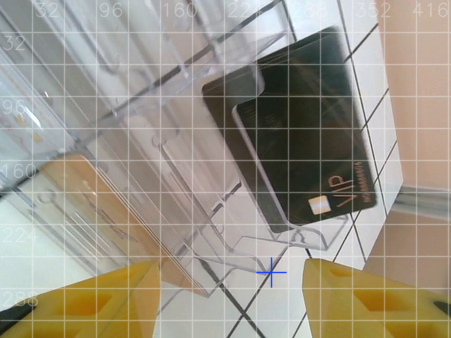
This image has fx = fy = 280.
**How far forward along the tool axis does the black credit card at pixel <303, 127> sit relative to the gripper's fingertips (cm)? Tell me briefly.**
3.9 centimeters or so.

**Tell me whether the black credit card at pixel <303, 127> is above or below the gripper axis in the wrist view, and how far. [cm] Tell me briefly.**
3.9 centimeters up in the wrist view.

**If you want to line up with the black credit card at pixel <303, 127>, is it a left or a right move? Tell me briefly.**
Right.

